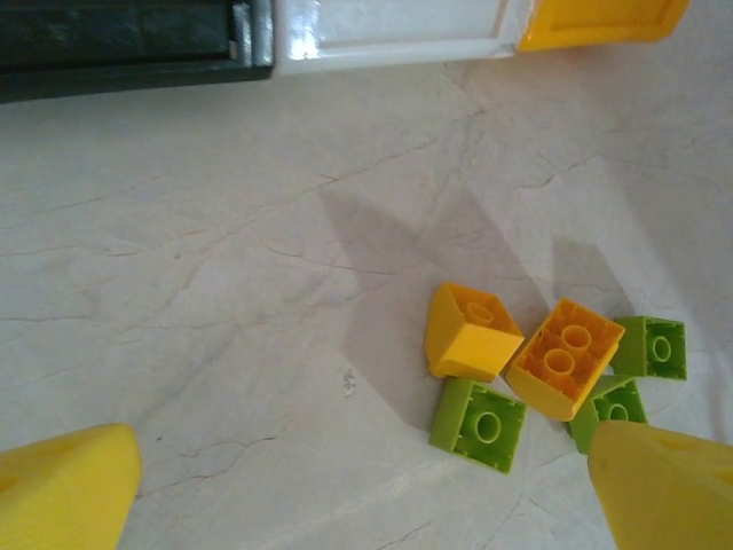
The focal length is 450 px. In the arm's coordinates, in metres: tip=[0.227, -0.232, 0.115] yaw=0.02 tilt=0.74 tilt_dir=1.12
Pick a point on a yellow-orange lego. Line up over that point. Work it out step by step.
Yellow-orange lego: at (472, 335)
Going straight down, the gripper lands at: (269, 406)
Offset right in the image: about 0.079 m
Offset up in the image: about 0.028 m
Image right, in the arm's axes = (cos(yaw), sin(yaw)) = (cos(0.02), sin(0.02)) = (1.000, 0.020)
Image up, in the arm's axes = (-sin(yaw), cos(yaw)) = (-0.020, 1.000)
Move = offset right * image right + offset up * image up = 0.079 * (1.000, 0.020) + 0.028 * (-0.020, 1.000) = (0.078, 0.030) m
Target = tip + move = (0.227, -0.232) + (0.078, 0.030) = (0.305, -0.202) m
Length of the move = sqrt(0.078^2 + 0.030^2) = 0.084 m
Lined up to begin with (within 0.02 m)? 0.084 >= 0.02, so no
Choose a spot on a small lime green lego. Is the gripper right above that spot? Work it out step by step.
Small lime green lego: at (477, 426)
Going straight down, the gripper lands at: (269, 406)
Offset right in the image: about 0.090 m
Offset up in the image: about -0.012 m
Image right, in the arm's axes = (cos(yaw), sin(yaw)) = (cos(0.02), sin(0.02)) = (1.000, 0.020)
Image up, in the arm's axes = (-sin(yaw), cos(yaw)) = (-0.020, 1.000)
Move = offset right * image right + offset up * image up = 0.090 * (1.000, 0.020) + (-0.012) * (-0.020, 1.000) = (0.090, -0.010) m
Target = tip + move = (0.227, -0.232) + (0.090, -0.010) = (0.317, -0.242) m
Length of the move = sqrt(0.090^2 + (-0.010)^2) = 0.091 m
Lined up (within 0.02 m)? 0.091 >= 0.02, so no
